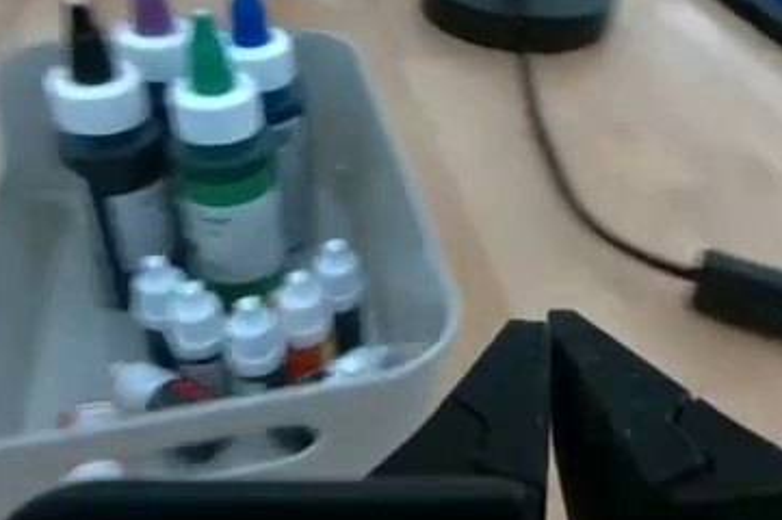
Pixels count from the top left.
**Is the white cap @ (x=254, y=354) too wide to fit in a gripper that opens to 7mm?**
yep

**Judging by the image, which way, down or up, should the white cap @ (x=254, y=354) go to reach the small bottle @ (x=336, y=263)?**
up

